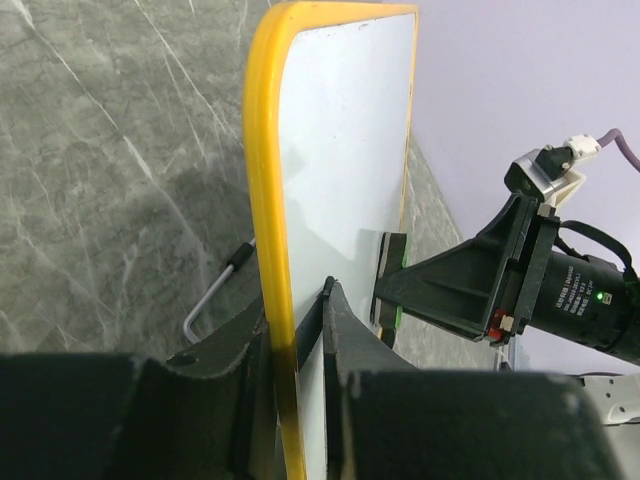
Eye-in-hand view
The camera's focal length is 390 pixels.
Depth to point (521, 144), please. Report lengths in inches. approx. 30.0 in
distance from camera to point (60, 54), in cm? approx. 24.5 cm
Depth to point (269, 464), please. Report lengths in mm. approx. 99 mm
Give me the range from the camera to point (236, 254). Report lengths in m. approx. 0.304 m
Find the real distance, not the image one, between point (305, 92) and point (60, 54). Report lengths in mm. approx. 229 mm
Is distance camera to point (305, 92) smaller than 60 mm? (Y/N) N
